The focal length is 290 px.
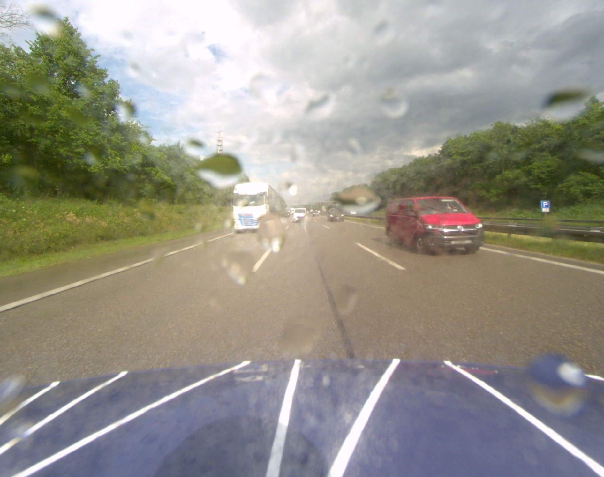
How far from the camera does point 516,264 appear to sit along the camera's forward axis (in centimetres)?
805

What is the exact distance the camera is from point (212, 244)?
1558cm

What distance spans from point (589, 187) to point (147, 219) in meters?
48.1

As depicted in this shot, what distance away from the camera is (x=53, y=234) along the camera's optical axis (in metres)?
13.7

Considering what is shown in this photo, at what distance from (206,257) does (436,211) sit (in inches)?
371

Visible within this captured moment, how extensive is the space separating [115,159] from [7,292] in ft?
57.4

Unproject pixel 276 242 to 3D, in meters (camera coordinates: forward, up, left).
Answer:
(15.54, -0.17, 1.39)

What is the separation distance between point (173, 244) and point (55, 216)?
20.0ft

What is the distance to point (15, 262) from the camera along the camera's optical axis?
1119 cm

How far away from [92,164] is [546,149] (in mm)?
60341

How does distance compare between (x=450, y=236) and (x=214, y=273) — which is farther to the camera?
(x=450, y=236)

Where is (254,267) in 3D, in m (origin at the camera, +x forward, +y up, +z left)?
(8.93, -0.84, 1.44)

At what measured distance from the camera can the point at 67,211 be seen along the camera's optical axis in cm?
1589

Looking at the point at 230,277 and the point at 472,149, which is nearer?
the point at 230,277

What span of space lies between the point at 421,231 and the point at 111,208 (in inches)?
790

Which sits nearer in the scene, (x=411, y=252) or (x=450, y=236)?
(x=450, y=236)

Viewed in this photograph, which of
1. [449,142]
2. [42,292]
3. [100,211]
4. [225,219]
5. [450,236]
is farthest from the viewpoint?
[449,142]

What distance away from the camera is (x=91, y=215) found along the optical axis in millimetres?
17241

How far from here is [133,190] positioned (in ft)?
88.0

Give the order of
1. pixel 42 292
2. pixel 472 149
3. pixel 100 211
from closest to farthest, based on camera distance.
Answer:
1. pixel 42 292
2. pixel 100 211
3. pixel 472 149

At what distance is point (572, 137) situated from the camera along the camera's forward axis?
43252mm

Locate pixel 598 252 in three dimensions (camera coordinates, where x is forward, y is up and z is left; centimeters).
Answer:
(786, -35, -787)

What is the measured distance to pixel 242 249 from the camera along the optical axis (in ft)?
42.9
